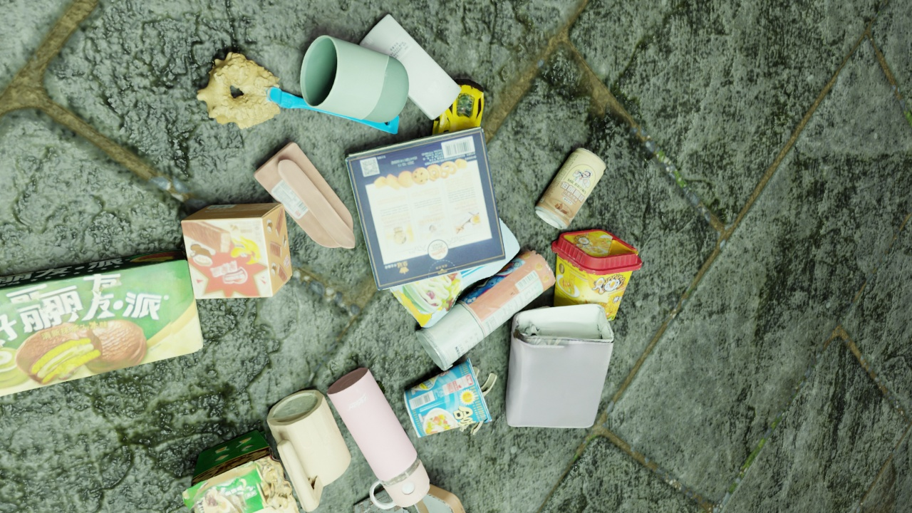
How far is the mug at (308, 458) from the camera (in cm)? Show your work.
Opposite edges: (273, 405), (317, 506)
Actual size parallel to the image plane ≈ 14.5 cm
Size in pixels = √((317 - 273)² + (506 - 405)²) = 110 px
Focal length ≈ 650 px
Depth = focal length × actual size / size in pixels = 650 × 14.5 / 110 = 85.7 cm
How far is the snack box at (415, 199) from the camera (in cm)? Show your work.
Opposite edges: (361, 223), (494, 191)
Actual size parallel to the image plane ≈ 18.1 cm
Size in pixels = √((494 - 361)² + (223 - 191)²) = 137 px
Depth = focal length × actual size / size in pixels = 650 × 18.1 / 137 = 85.9 cm
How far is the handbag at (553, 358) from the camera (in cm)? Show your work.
Opposite edges: (559, 306), (559, 428)
Actual size parallel to the image plane ≈ 18.7 cm
Size in pixels = 428 - 306 = 122 px
Depth = focal length × actual size / size in pixels = 650 × 18.7 / 122 = 99.6 cm
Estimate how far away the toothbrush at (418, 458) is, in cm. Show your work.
Opposite edges: (381, 381), (388, 484)
Actual size parallel to the image plane ≈ 15.6 cm
Size in pixels = √((388 - 381)² + (484 - 381)²) = 103 px
Depth = focal length × actual size / size in pixels = 650 × 15.6 / 103 = 98.4 cm
